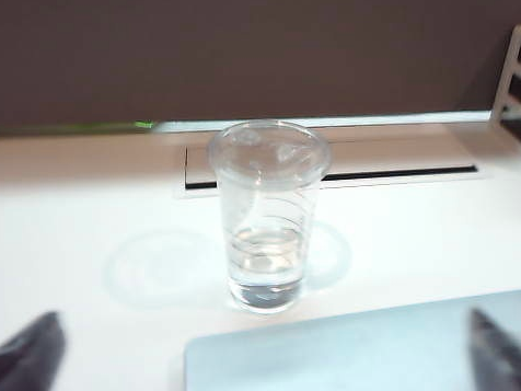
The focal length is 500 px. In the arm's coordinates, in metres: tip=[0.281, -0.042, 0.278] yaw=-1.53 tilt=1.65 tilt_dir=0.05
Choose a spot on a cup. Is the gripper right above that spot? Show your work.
Cup: pixel (269, 163)
Spot straight below the gripper: below the picture
Gap right in the picture ≈ -0.020 m
Gap up in the picture ≈ 0.251 m
Picture right, in the arm's axes = (cos(yaw), sin(yaw)) = (cos(-1.53), sin(-1.53)) = (0.041, -0.999)
Picture up, in the arm's axes = (-sin(yaw), cos(yaw)) = (0.999, 0.041)
Move = gap right × picture right + gap up × picture up = -0.020 × (0.041, -0.999) + 0.251 × (0.999, 0.041) = (0.250, 0.030) m
New position = tip + move = (0.281, -0.042) + (0.250, 0.030) = (0.531, -0.012) m
Distance to move = √(0.250² + 0.030²) = 0.252 m
Lined up (within 0.02 m)? 0.252 ≥ 0.02, so no
